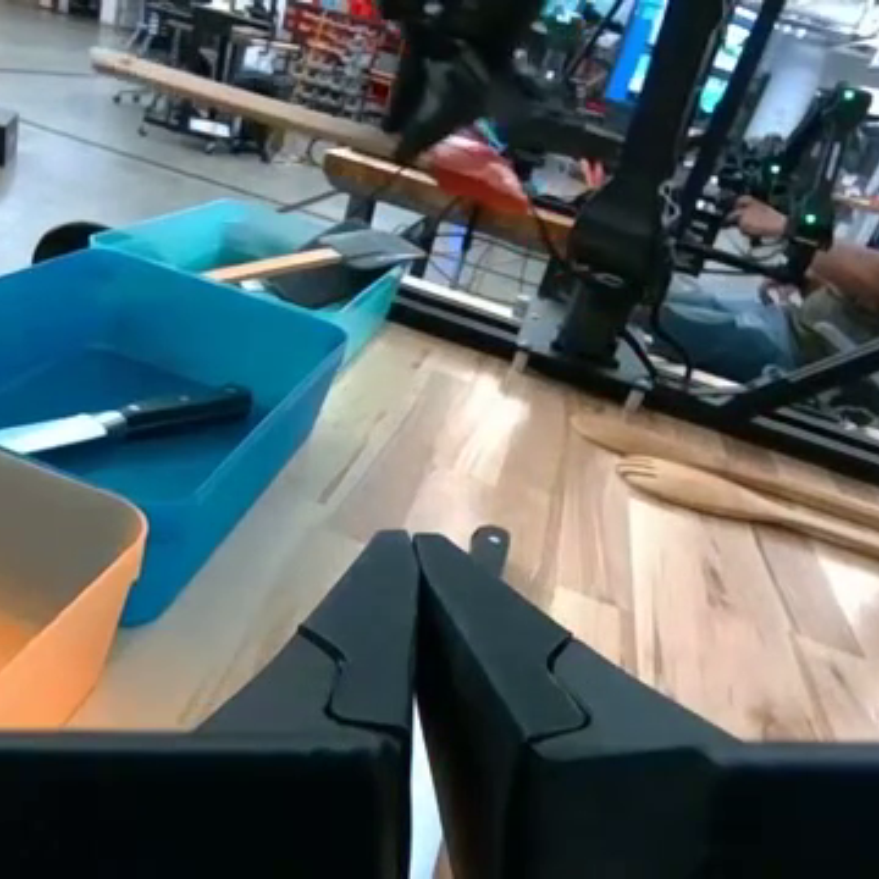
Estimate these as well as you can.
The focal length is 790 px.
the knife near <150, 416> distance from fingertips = 36.8 centimeters
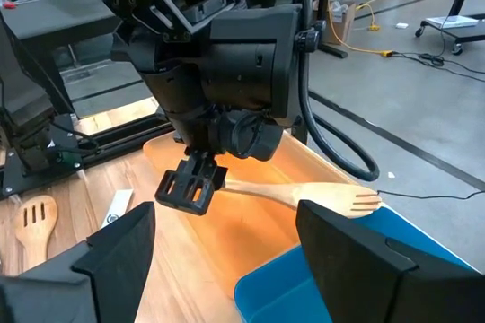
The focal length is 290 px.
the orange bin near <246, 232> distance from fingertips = 27.7 centimeters
